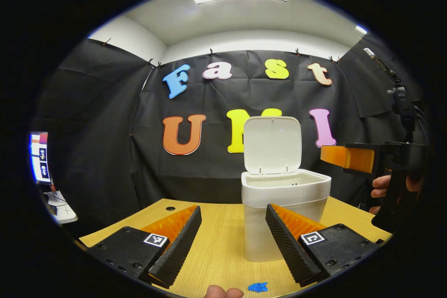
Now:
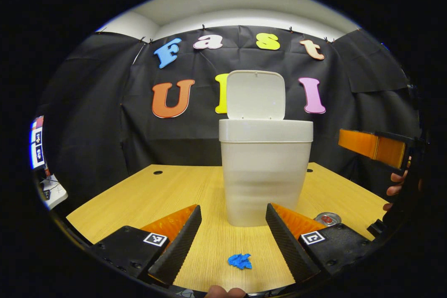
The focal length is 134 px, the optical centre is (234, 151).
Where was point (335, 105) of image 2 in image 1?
[345, 135]
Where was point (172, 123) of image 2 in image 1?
[184, 161]
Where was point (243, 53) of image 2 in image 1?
[253, 84]
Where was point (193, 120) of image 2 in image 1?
[206, 159]
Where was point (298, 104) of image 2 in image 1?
[310, 139]
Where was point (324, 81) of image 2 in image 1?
[334, 110]
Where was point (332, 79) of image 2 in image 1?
[341, 106]
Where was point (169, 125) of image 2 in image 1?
[181, 163]
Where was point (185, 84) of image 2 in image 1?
[196, 120]
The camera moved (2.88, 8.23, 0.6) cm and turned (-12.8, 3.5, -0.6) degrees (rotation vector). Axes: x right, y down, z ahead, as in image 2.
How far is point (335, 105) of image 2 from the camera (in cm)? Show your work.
Same point in image 1: (345, 135)
Lens distortion: too large to triangulate
Estimated depth ≈ 66.4 cm
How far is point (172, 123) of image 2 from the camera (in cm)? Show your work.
Same point in image 1: (184, 161)
Lens distortion: too large to triangulate
Estimated depth ≈ 72.9 cm
